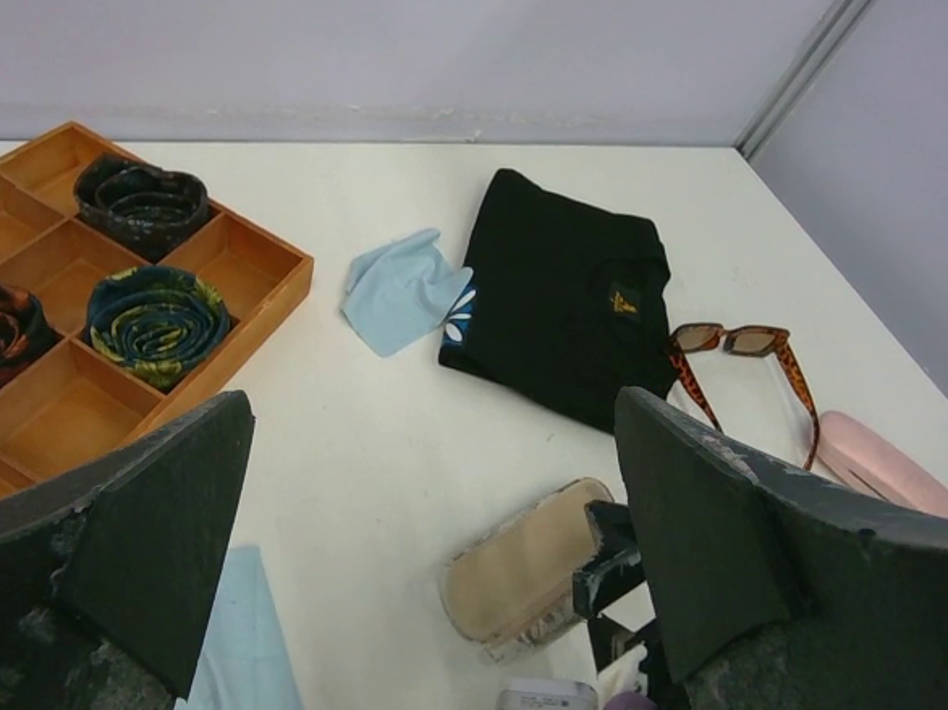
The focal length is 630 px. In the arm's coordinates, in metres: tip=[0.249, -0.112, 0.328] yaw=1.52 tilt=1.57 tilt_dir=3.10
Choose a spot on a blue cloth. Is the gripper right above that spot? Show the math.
Blue cloth: at (403, 288)
Going straight down, the gripper lands at: (313, 673)
Gap right in the picture ≈ 0.044 m
Gap up in the picture ≈ 0.321 m
Picture right, in the arm's axes = (cos(yaw), sin(yaw)) = (cos(1.52), sin(1.52)) = (0.051, 0.999)
Picture up, in the arm's axes = (-sin(yaw), cos(yaw)) = (-0.999, 0.051)
Move = gap right × picture right + gap up × picture up = 0.044 × (0.051, 0.999) + 0.321 × (-0.999, 0.051) = (-0.318, 0.060) m
Goal = tip + move = (0.249, -0.112) + (-0.318, 0.060) = (-0.069, -0.052) m
Distance to move = √((-0.318)² + 0.060²) = 0.324 m
Lined up (within 0.02 m)? 0.324 ≥ 0.02, so no
